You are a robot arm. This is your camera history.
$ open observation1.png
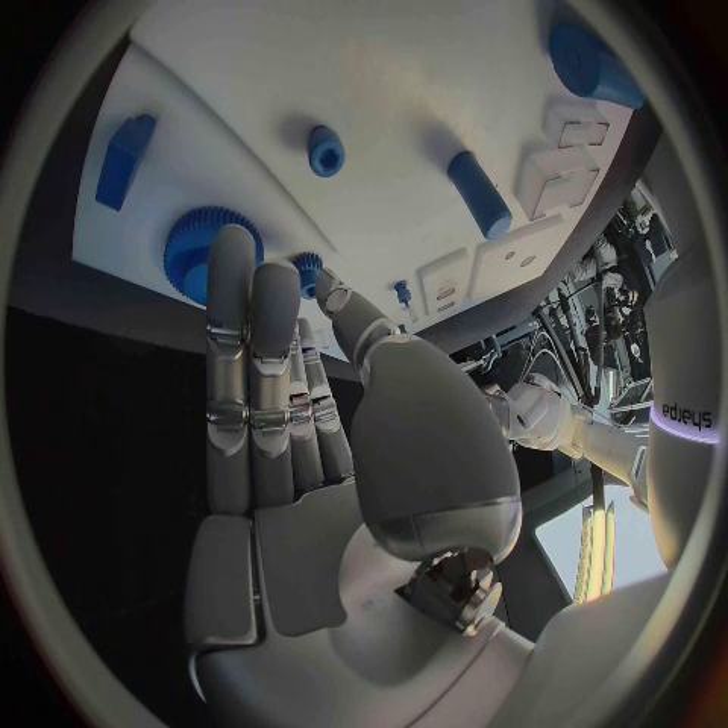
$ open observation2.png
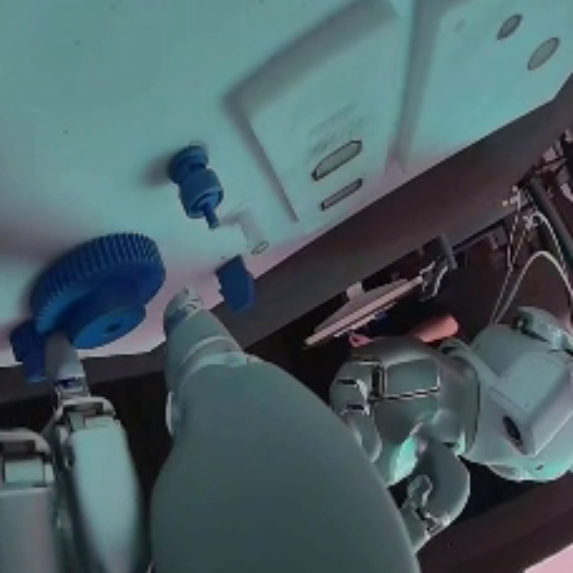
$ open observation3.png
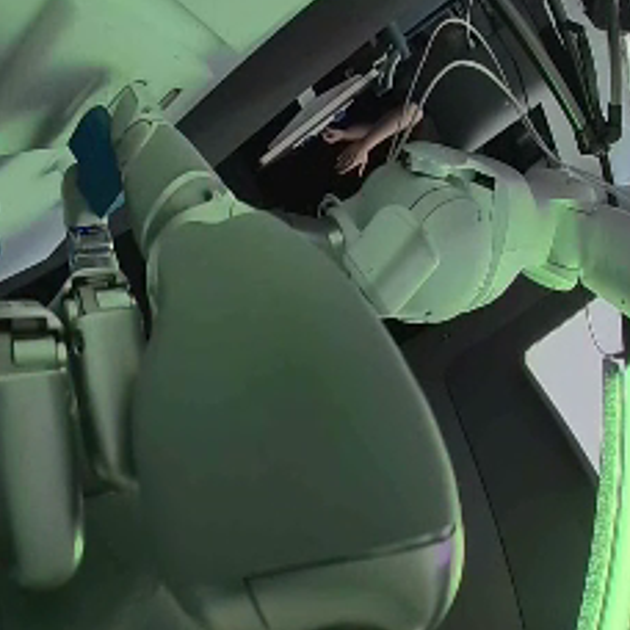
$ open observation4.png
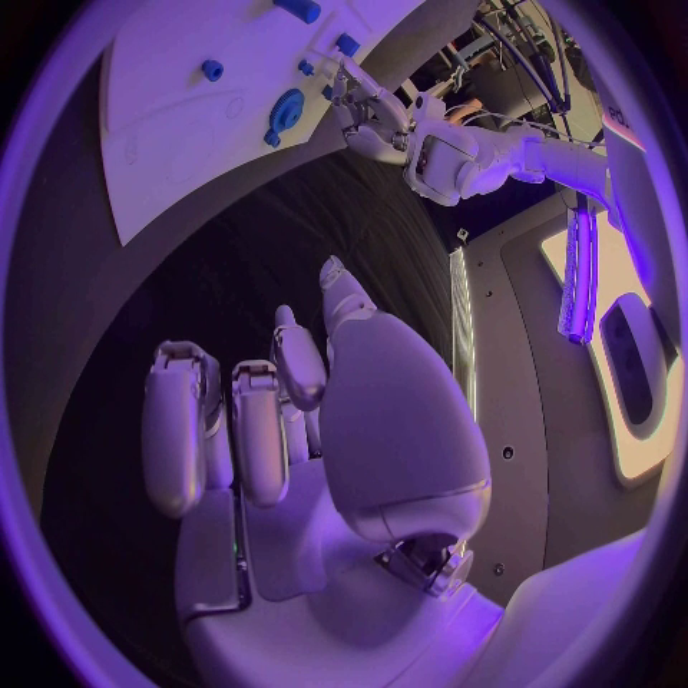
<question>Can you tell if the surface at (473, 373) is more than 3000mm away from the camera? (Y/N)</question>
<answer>N</answer>
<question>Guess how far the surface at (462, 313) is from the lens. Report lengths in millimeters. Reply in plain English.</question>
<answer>Depth: 1975mm.</answer>
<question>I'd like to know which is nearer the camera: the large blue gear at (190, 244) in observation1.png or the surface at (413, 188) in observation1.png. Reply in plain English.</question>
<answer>The large blue gear at (190, 244) in observation1.png, I think.</answer>
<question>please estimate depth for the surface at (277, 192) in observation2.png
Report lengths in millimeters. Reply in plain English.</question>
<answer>Maybe 166mm.</answer>
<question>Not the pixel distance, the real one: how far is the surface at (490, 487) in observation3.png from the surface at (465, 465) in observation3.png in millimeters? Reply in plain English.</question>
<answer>Around 206mm.</answer>
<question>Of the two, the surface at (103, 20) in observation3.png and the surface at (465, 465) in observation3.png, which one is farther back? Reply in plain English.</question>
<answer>The surface at (465, 465) in observation3.png.</answer>
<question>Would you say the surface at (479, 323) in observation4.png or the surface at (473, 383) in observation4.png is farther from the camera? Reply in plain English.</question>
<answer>The surface at (479, 323) in observation4.png is farther.</answer>
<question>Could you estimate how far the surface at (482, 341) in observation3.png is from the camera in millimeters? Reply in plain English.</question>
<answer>It's roughly 2720mm from the lens.</answer>
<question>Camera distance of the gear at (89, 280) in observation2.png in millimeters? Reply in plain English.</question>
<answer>Estimated at 106mm.</answer>
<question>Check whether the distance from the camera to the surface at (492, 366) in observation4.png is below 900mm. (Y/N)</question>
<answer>N</answer>
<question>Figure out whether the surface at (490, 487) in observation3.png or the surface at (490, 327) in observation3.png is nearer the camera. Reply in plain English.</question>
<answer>The surface at (490, 487) in observation3.png, it seems.</answer>
